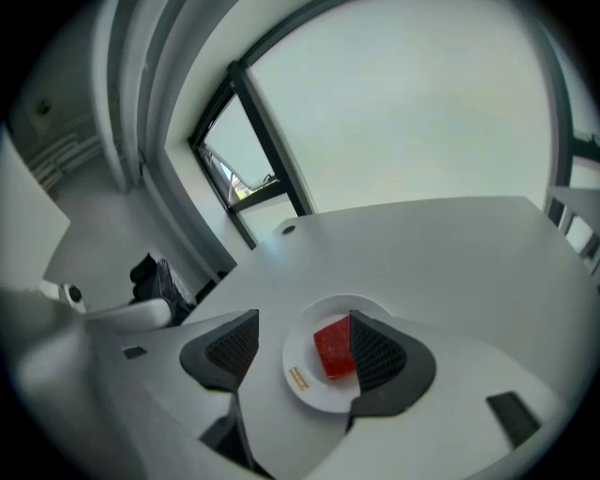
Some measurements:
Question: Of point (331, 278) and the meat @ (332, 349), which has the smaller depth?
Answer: meat @ (332, 349)

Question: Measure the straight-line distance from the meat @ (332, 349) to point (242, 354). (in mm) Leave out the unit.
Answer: 110

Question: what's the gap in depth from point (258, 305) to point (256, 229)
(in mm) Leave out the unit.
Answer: 1159

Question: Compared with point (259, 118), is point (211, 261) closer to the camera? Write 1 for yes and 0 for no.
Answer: 0

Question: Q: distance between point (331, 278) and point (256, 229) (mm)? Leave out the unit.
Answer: 1296

